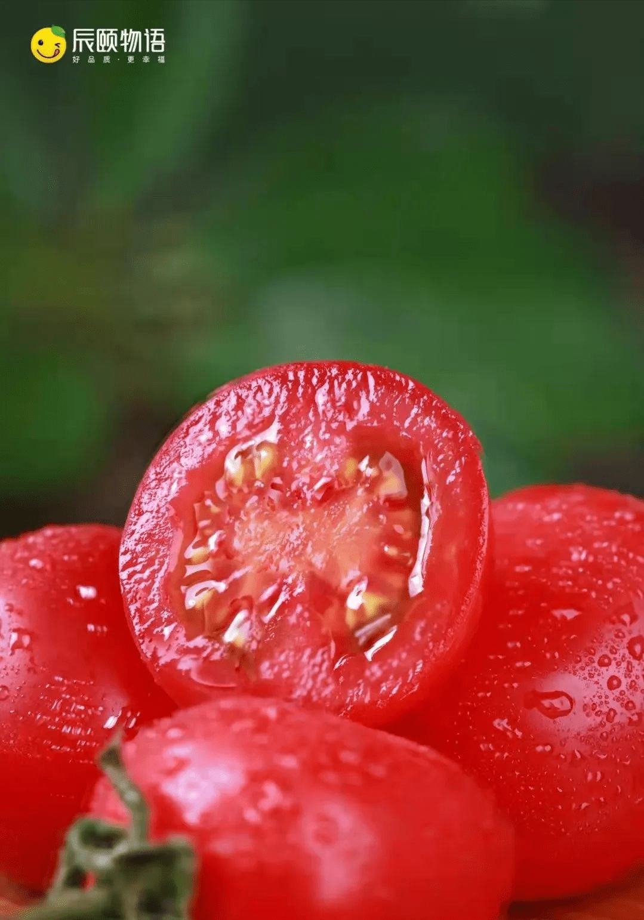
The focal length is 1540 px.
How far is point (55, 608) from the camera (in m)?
0.12
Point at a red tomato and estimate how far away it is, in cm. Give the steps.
Position in the image: (308, 542)
Endpoints: (137, 633), (477, 453)
Apparent span = √((477 - 137)² + (633 - 453)²) = 385 px
Real span ≈ 2.9 cm
Distance from the camera = focal length × real span / apparent span = 1540 × 2.9 / 385 = 11.6 cm
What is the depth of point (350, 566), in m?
0.12
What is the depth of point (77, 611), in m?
0.12
